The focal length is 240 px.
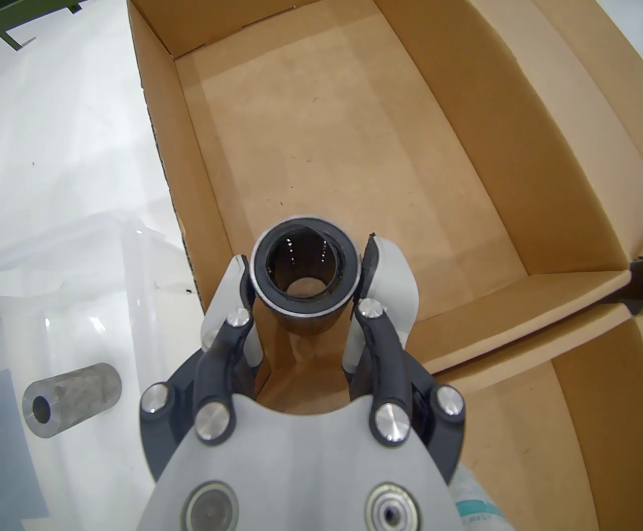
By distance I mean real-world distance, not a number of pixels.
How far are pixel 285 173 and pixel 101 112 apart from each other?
0.207 meters

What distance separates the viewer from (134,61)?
0.752 ft

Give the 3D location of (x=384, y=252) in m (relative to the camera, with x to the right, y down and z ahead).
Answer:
(0.030, -0.001, 0.107)

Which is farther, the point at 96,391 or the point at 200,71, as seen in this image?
the point at 200,71

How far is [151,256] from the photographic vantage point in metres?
0.105

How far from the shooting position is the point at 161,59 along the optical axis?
0.189 metres

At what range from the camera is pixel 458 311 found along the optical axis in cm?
16.0

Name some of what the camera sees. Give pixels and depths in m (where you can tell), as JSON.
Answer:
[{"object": "grey metal sleeve", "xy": [70, 399], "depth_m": 0.142}, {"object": "black cylindrical bearing", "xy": [306, 281]}, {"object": "clear plastic bin", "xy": [100, 251]}]

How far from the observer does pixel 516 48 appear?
127mm

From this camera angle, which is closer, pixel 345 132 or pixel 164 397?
pixel 164 397

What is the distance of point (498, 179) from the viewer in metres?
0.164

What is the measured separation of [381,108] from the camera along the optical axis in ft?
0.637

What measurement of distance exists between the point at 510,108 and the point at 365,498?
7.78 inches

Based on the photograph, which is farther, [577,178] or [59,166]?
[59,166]

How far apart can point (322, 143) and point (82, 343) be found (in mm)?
264

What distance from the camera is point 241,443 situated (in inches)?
2.08

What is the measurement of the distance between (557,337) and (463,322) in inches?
1.69

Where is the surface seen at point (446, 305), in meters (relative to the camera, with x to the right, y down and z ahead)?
(0.093, 0.036, 0.170)
